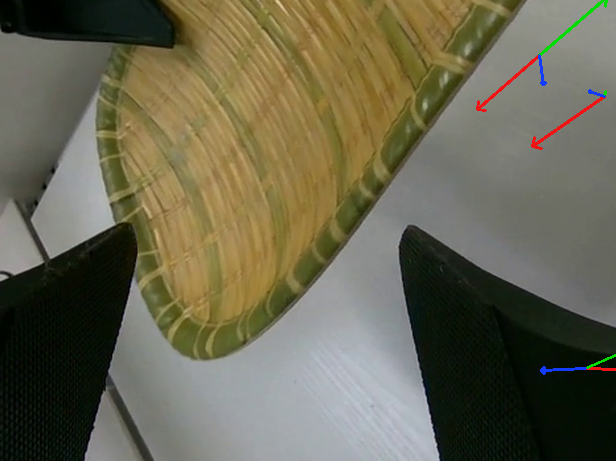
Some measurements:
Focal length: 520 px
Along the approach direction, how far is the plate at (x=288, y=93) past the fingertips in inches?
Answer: 2.9 inches
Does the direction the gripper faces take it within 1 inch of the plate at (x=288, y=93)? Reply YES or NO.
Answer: YES
